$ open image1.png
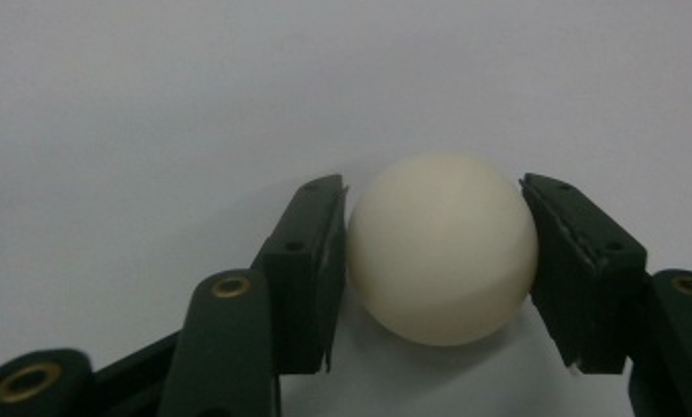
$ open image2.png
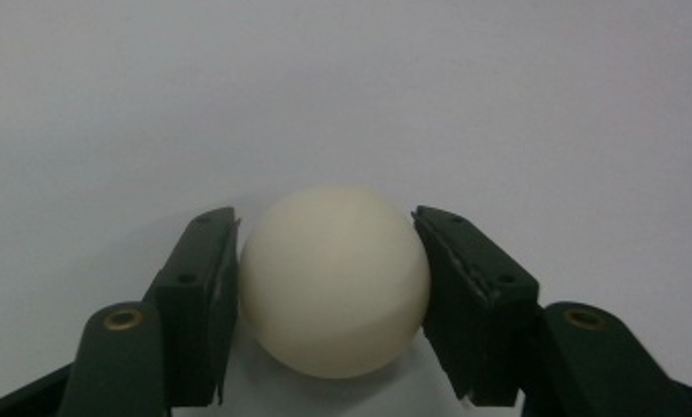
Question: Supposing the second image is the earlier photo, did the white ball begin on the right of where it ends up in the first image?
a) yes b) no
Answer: b) no

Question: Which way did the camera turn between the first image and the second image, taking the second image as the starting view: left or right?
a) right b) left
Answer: b) left

